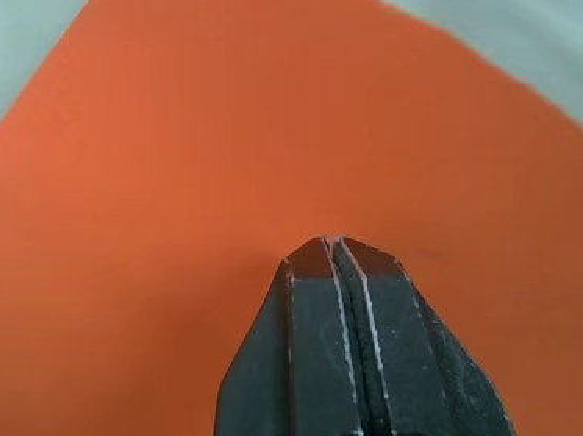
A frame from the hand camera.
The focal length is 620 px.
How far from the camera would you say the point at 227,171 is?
106mm from the camera.
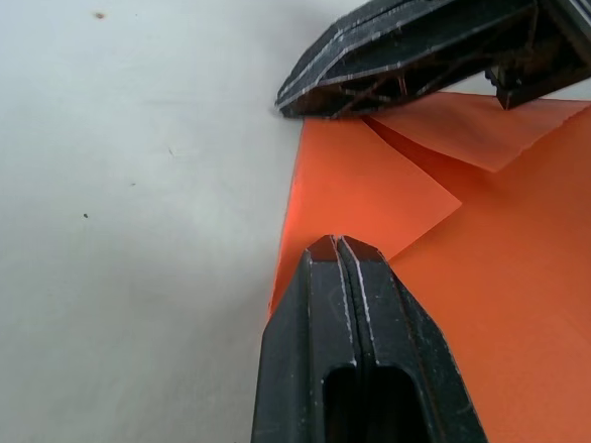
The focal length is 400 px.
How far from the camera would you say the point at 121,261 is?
89mm from the camera.
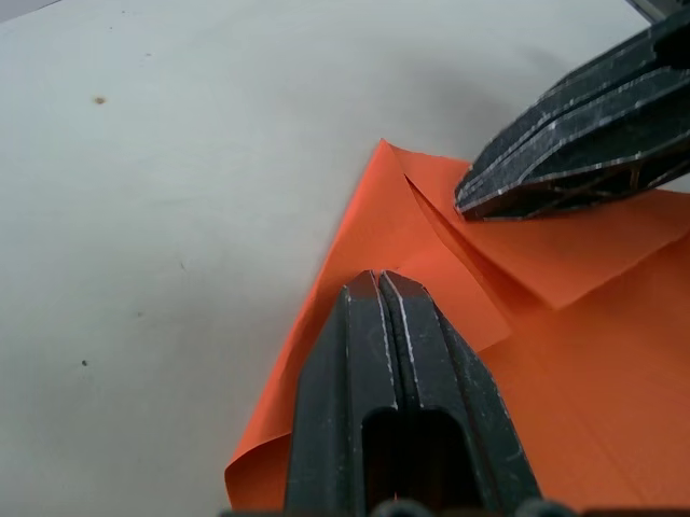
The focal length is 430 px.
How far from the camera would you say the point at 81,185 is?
98mm from the camera.
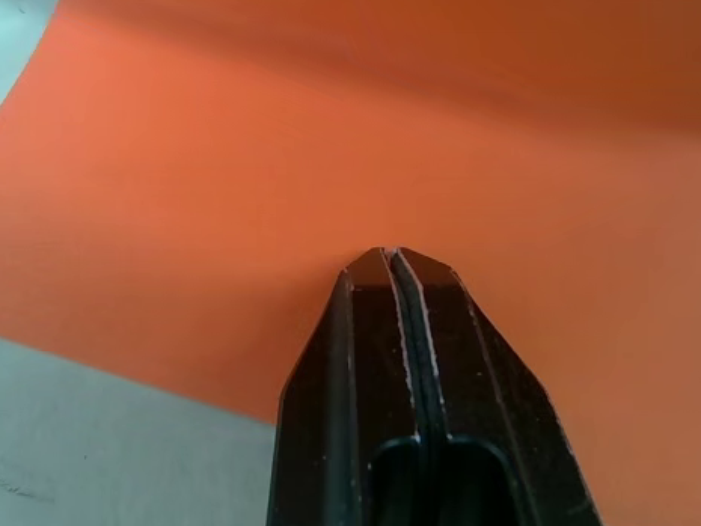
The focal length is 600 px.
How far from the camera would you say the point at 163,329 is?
97mm from the camera.
